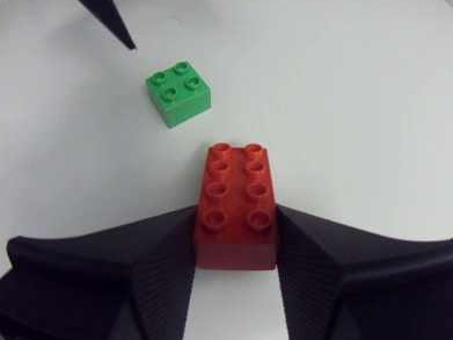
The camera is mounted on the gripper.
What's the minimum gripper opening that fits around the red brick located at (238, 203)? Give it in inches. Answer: 1.3 in.
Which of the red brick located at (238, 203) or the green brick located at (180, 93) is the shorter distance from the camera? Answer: The red brick.
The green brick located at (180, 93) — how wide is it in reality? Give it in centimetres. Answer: 3.4 cm.
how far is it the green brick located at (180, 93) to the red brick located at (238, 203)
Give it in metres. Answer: 0.080 m.
